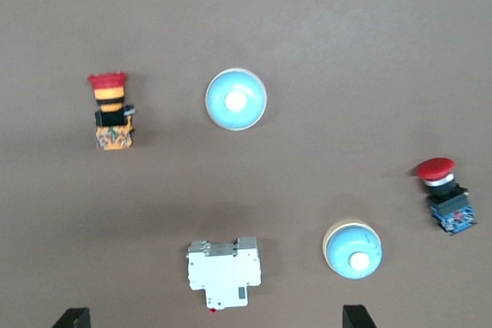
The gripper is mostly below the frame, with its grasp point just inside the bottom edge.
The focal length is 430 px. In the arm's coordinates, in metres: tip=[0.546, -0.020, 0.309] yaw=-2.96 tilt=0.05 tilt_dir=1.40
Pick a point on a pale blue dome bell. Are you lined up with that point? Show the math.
Pale blue dome bell: at (236, 95)
Where the gripper would land: (237, 165)
Gap right in the picture: about 0.002 m
Gap up in the picture: about 0.075 m
Picture right, in the arm's axes = (cos(yaw), sin(yaw)) = (cos(-2.96), sin(-2.96)) = (-0.984, -0.181)
Picture up, in the arm's axes = (-sin(yaw), cos(yaw)) = (0.181, -0.984)
Move = gap right * picture right + gap up * picture up = 0.002 * (-0.984, -0.181) + 0.075 * (0.181, -0.984) = (0.012, -0.074) m
Goal = tip + move = (0.546, -0.020) + (0.012, -0.074) = (0.558, -0.094) m
Length of the move = sqrt(0.012^2 + (-0.074)^2) = 0.075 m
Lined up (within 0.02 m)? 0.075 >= 0.02, so no
